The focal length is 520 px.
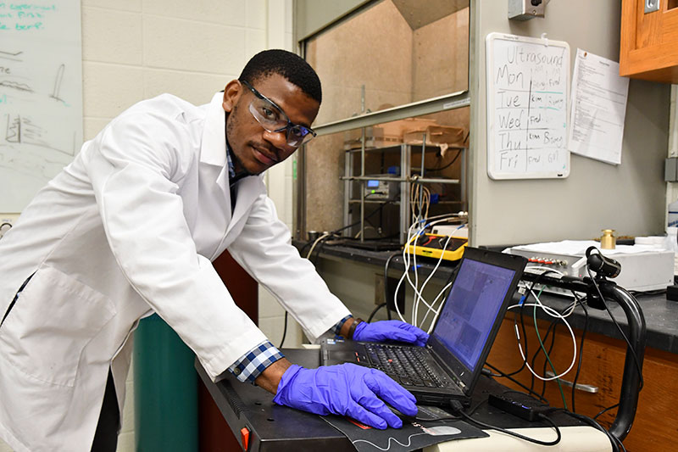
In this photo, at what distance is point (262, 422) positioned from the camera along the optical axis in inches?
28.0

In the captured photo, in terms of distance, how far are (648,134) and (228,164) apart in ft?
4.28

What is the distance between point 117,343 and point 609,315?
1092mm

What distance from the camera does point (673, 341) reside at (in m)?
0.82

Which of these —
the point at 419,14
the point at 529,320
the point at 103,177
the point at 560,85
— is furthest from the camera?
the point at 419,14

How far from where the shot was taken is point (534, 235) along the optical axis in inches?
54.5

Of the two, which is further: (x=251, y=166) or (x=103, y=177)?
(x=251, y=166)

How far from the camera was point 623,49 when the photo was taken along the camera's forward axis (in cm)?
149

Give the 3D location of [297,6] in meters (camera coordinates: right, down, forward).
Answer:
(-0.18, -0.98, 2.33)

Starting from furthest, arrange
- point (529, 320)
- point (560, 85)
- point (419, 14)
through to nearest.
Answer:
point (419, 14) → point (560, 85) → point (529, 320)

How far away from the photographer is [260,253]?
140 cm

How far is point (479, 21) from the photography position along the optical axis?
129cm

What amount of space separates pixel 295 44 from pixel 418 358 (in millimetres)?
1777

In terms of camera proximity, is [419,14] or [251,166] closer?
[251,166]

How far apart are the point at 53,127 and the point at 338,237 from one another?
46.4 inches

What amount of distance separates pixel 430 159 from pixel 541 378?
117 cm

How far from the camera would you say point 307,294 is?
1310 mm

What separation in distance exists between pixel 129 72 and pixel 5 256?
110 cm

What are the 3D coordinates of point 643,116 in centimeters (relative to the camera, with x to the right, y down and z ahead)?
(95, -34, 162)

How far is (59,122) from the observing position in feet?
6.52

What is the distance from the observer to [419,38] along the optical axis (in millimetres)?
2066

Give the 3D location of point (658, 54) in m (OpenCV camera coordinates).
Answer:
(0.86, -0.46, 1.39)
